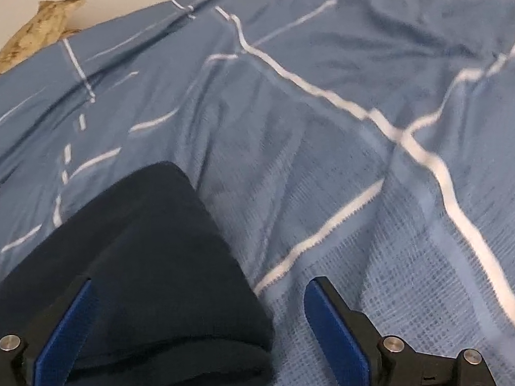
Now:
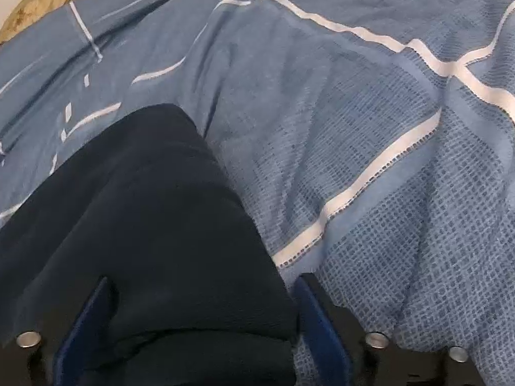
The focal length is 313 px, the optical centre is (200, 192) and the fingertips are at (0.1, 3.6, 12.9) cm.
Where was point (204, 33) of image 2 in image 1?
[196, 87]
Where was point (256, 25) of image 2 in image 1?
[242, 83]
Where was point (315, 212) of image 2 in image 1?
[288, 253]
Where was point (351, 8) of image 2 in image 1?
[326, 70]
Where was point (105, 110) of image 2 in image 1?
[105, 155]
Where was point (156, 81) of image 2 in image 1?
[151, 130]
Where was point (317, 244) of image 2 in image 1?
[286, 274]
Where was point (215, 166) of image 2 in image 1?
[208, 217]
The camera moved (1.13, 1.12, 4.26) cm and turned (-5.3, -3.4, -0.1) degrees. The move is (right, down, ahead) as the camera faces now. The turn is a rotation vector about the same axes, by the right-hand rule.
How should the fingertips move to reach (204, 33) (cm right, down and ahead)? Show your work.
Match in image 1: (196, 87)
Lens distortion: too large to triangulate
Depth by eye ≈ 30.1 cm
Right of the camera ≈ 0.5 cm
Down from the camera ≈ -16.9 cm
Offset = (right, down, depth) - fingertips = (0.5, -16.9, 30.1) - (0.1, 3.6, 12.9) = (0.4, -20.5, 17.2) cm
Would the fingertips close on that exact spot? no
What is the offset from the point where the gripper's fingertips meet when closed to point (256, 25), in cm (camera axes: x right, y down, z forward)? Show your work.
Match in image 1: (242, 83)
Lens distortion: too large to triangulate
Depth by eye ≈ 26.6 cm
Right of the camera ≈ 5.4 cm
Down from the camera ≈ -16.0 cm
Offset = (right, down, depth) - fingertips = (5.4, -16.0, 26.6) - (0.1, 3.6, 12.9) = (5.3, -19.6, 13.7) cm
Would the fingertips close on that exact spot? no
